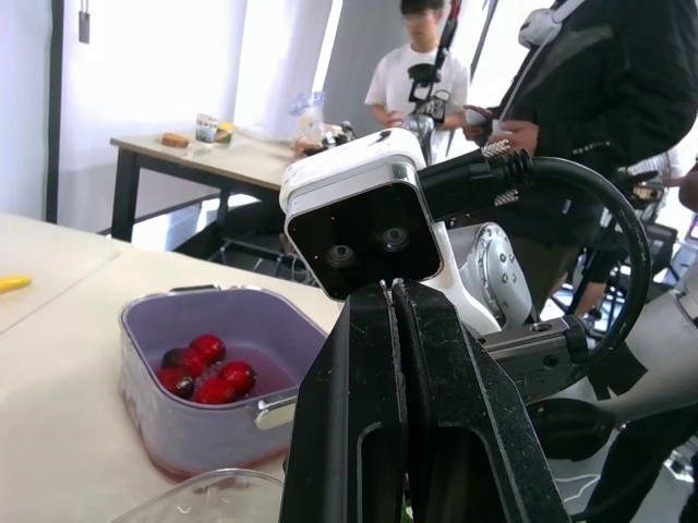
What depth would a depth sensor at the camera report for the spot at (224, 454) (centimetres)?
Around 29.8 cm.
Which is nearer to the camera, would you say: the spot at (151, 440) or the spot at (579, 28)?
The spot at (151, 440).
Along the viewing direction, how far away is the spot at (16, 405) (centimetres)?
Around 31.1 cm.
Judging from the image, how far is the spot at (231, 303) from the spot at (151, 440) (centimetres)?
Around 15.2 cm.
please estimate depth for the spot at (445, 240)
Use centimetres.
Around 13.5 cm.
